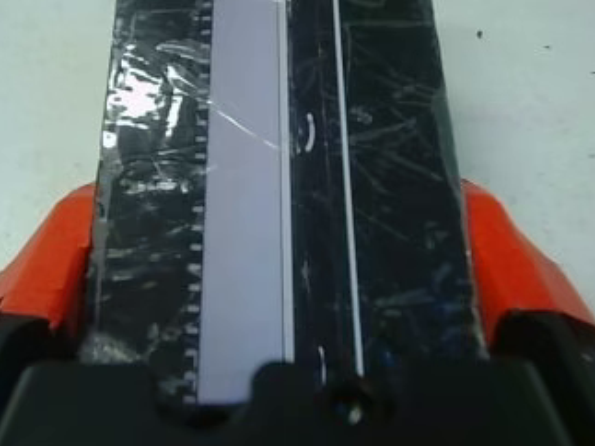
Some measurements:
The spot at pixel 65,284 has a depth from the camera of 8.4 cm.
Between the spot at pixel 520,152 and the spot at pixel 65,284, the distance is 10.1 cm.
The z-distance from the camera to the spot at pixel 520,152 is 12.9 cm.
